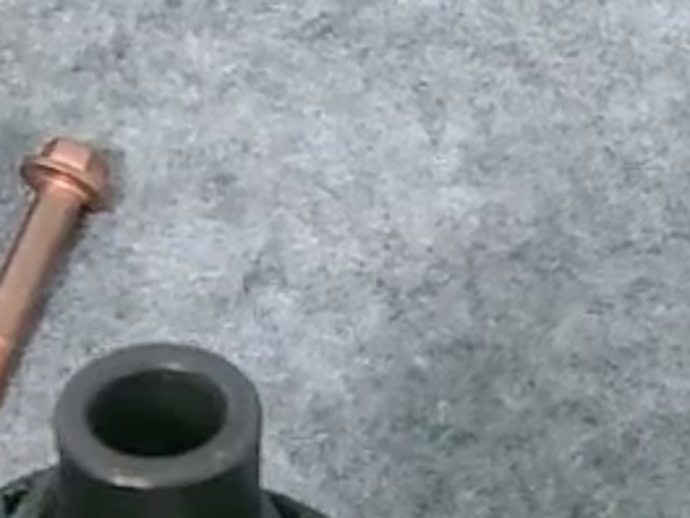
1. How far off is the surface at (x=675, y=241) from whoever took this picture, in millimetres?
Roughly 260 millimetres.
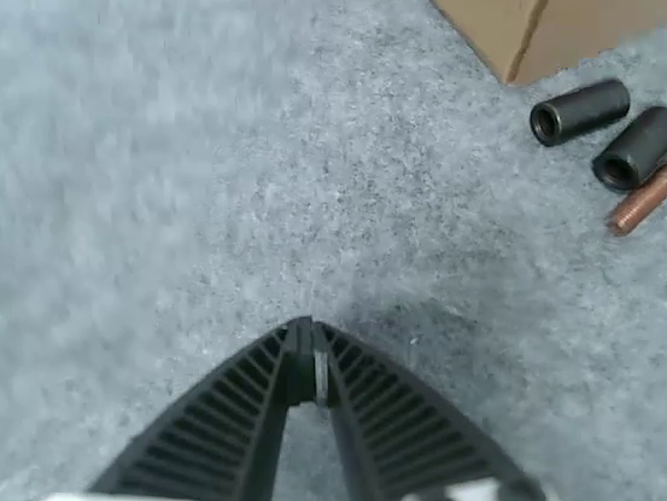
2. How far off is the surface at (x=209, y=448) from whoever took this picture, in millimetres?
Roughly 89 millimetres.
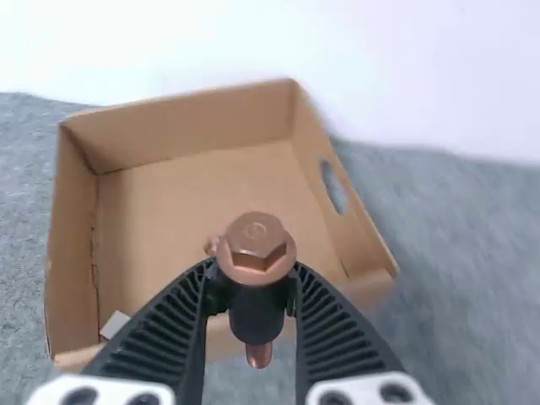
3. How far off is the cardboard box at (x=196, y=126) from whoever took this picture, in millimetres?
Roughly 335 millimetres.
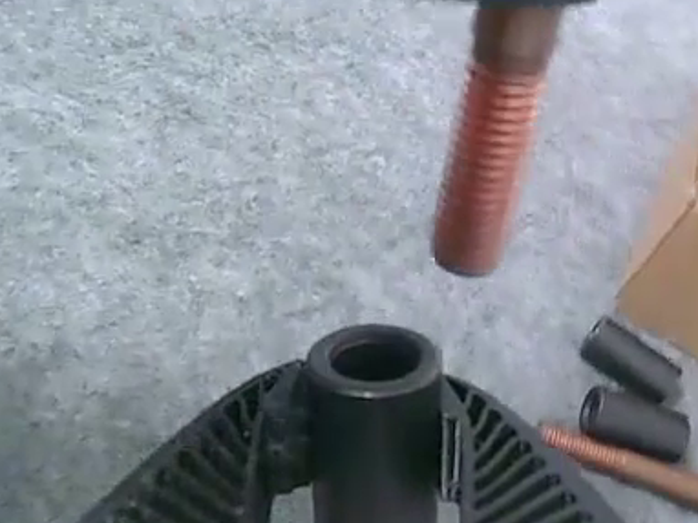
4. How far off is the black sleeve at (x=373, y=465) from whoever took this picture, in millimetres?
Roughly 118 millimetres.
